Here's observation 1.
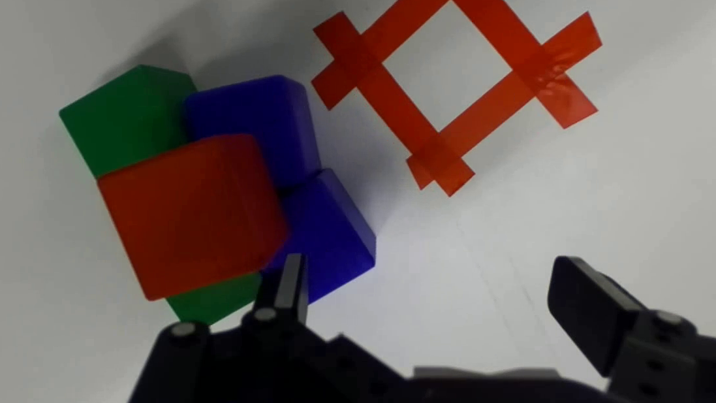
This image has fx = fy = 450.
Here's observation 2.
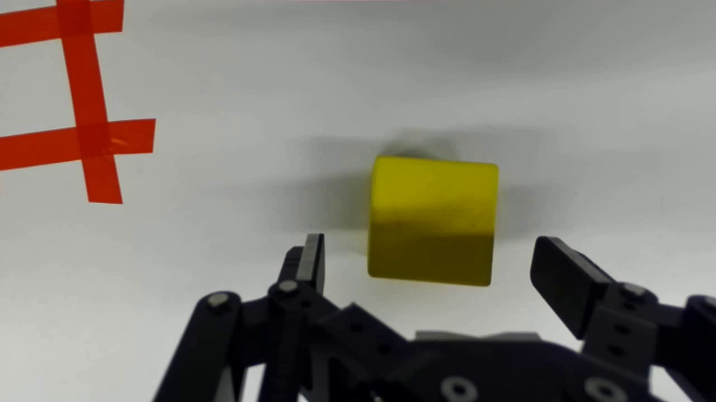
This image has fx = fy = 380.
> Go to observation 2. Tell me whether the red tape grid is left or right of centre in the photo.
Left.
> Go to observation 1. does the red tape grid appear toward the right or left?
Right.
